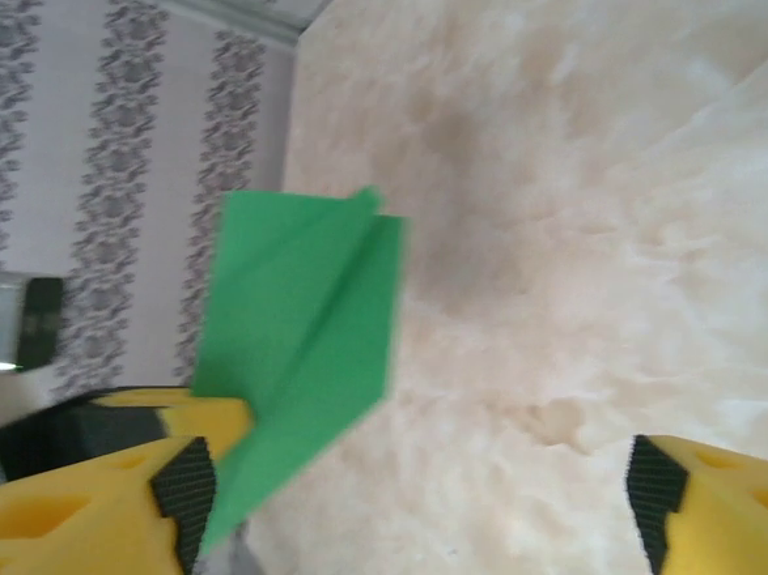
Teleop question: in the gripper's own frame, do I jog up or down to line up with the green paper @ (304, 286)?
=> Down
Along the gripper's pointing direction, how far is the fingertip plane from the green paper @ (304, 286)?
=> 155 millimetres
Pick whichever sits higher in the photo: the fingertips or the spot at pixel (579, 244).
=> The spot at pixel (579, 244)
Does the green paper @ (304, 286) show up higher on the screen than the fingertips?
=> Yes
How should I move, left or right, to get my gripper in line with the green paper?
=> Left
